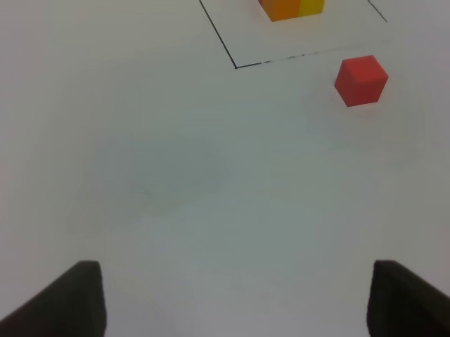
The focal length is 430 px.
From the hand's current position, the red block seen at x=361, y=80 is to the right.
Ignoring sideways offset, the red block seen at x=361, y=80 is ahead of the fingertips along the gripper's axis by 37.0 centimeters.
